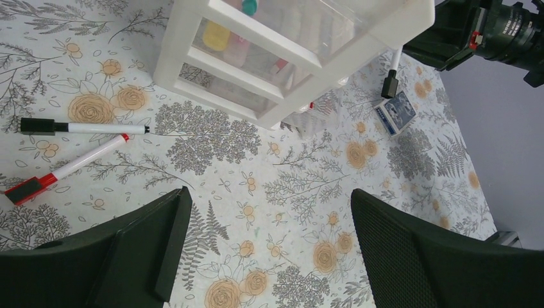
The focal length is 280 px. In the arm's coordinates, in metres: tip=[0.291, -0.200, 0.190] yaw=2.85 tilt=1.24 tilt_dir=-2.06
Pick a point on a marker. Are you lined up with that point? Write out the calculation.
Marker: at (34, 126)
Spot straight below the gripper: (189, 219)
Gap right in the image ~ -0.145 m
Gap up in the image ~ 0.073 m
Image right, in the arm's axes = (cos(yaw), sin(yaw)) = (cos(2.85), sin(2.85)) = (-0.958, 0.287)
Image up, in the arm's axes = (-sin(yaw), cos(yaw)) = (-0.287, -0.958)
Move = gap right * image right + gap up * image up = -0.145 * (-0.958, 0.287) + 0.073 * (-0.287, -0.958) = (0.118, -0.112) m
Goal = tip + move = (0.291, -0.200) + (0.118, -0.112) = (0.409, -0.312) m
Length of the move = sqrt(0.118**2 + (-0.112)**2) = 0.163 m
Lined up (within 0.02 m)? 0.163 >= 0.02, so no
